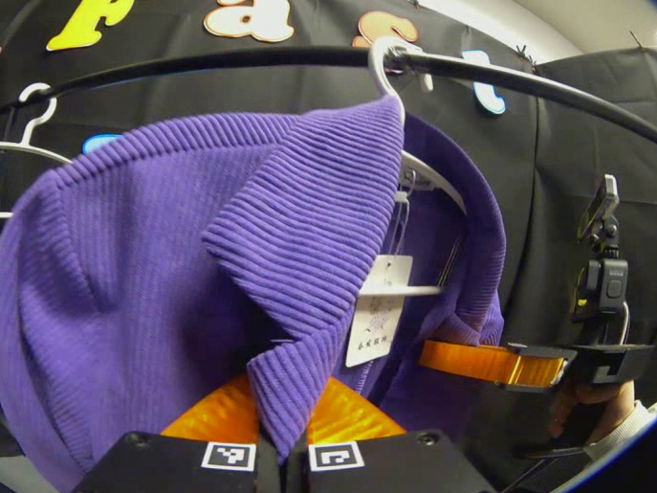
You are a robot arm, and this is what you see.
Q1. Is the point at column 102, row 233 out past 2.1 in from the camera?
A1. yes

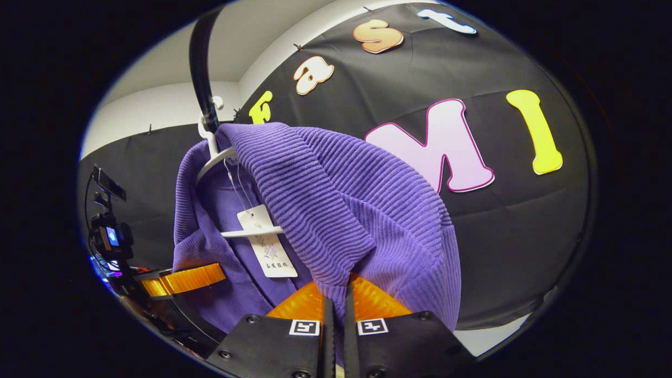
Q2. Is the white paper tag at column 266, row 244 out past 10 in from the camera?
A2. no

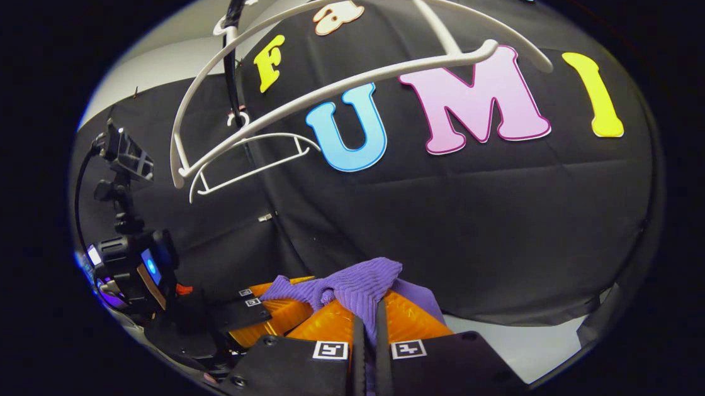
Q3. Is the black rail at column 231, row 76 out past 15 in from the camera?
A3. no

